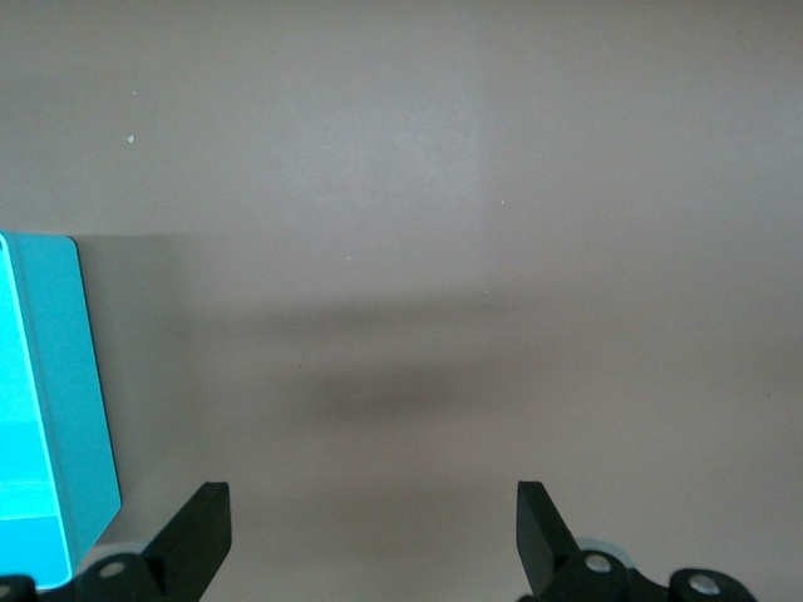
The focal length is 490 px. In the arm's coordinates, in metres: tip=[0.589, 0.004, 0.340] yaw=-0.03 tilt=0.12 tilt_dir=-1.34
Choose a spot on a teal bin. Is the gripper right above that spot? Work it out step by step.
Teal bin: at (59, 492)
Spot straight below the gripper: (384, 299)
Gap right in the picture ≈ -0.288 m
Gap up in the picture ≈ -0.145 m
Picture right, in the arm's axes = (cos(yaw), sin(yaw)) = (cos(-0.03), sin(-0.03)) = (1.000, -0.030)
Picture up, in the arm's axes = (-sin(yaw), cos(yaw)) = (0.030, 1.000)
Move = gap right × picture right + gap up × picture up = -0.288 × (1.000, -0.030) + (-0.145) × (0.030, 1.000) = (-0.292, -0.136) m
Goal = tip + move = (0.589, 0.004) + (-0.292, -0.136) = (0.297, -0.132) m
Length of the move = √((-0.292)² + (-0.136)²) = 0.322 m
Lined up (within 0.02 m)? 0.322 ≥ 0.02, so no
